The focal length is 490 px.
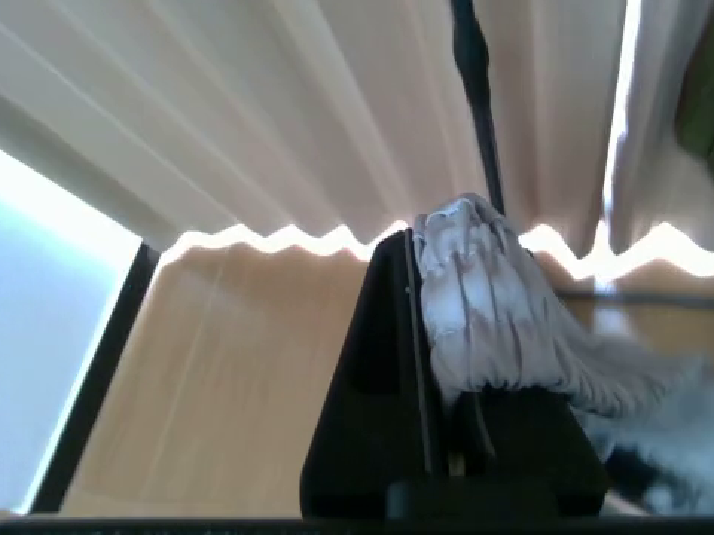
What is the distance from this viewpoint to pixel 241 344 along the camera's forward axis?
4.846ft

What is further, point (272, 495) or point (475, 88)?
point (272, 495)

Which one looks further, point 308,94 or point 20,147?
point 20,147

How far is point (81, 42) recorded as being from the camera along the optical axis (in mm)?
868

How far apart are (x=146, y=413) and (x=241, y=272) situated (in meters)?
0.51

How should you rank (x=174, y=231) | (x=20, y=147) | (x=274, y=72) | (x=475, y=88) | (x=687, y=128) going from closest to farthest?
(x=475, y=88) < (x=687, y=128) < (x=274, y=72) < (x=20, y=147) < (x=174, y=231)

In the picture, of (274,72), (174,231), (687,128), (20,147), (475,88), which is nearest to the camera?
(475,88)

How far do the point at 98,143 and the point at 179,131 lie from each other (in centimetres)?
26.4

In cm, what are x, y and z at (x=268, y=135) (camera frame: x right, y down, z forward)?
(-18.3, -27.4, 102.6)

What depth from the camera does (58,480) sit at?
148.3 centimetres

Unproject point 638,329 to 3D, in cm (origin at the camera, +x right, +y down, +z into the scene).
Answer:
(62.7, 13.8, 103.3)

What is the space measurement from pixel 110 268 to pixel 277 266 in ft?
1.74

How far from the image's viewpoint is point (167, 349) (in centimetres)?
157.5

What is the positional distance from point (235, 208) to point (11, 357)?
70.8 cm

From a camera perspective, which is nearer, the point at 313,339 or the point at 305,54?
the point at 305,54

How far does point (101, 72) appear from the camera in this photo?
3.074 ft

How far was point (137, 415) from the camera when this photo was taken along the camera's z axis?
4.949ft

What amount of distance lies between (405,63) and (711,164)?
488 millimetres

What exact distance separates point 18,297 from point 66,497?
62.6cm

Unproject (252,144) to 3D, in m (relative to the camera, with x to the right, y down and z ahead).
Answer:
(-0.227, -0.267, 1.074)

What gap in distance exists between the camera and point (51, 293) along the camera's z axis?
4.634 feet

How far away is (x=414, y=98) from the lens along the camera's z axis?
842mm

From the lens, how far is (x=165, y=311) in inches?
64.71
